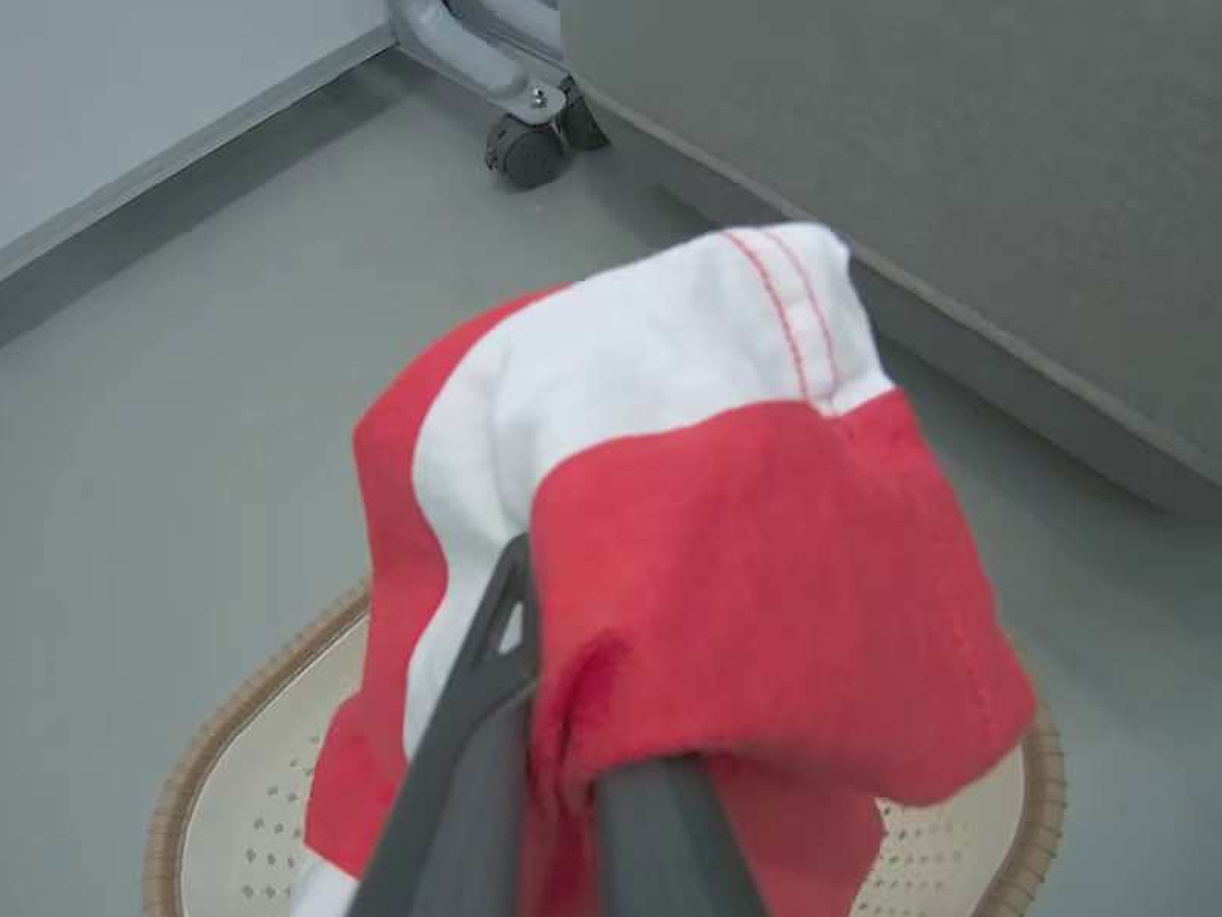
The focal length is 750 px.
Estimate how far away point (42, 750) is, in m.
0.457
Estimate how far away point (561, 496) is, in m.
0.085
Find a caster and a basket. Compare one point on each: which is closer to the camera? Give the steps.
Caster: pixel (525, 145), depth ≈ 60.5 cm
Basket: pixel (969, 848), depth ≈ 25.5 cm
Depths: 25.5 < 60.5
Closer: basket
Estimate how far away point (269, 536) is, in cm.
50.6
